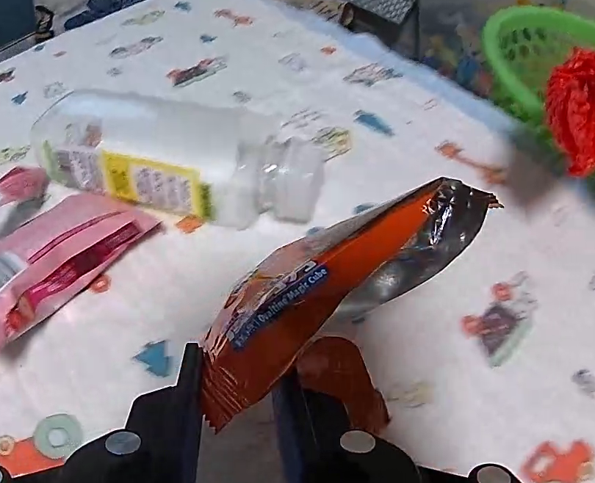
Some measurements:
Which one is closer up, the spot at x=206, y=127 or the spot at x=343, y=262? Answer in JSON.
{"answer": "spot at x=343, y=262"}

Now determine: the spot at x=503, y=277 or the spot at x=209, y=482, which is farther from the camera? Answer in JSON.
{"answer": "spot at x=503, y=277"}

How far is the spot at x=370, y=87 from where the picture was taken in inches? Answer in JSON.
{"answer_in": 13.1}

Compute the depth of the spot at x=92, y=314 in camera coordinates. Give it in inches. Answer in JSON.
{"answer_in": 7.7}

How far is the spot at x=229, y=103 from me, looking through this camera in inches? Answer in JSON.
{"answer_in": 12.3}

